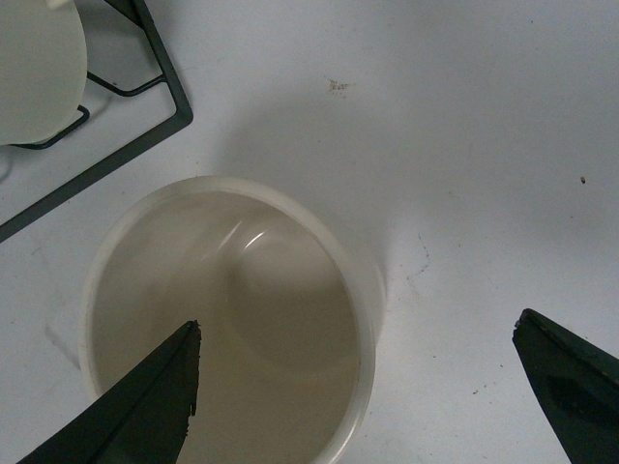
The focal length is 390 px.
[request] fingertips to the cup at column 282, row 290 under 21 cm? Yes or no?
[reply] Yes.
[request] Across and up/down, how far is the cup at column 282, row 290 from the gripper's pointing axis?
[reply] Left by 2.2 cm and down by 5.0 cm.
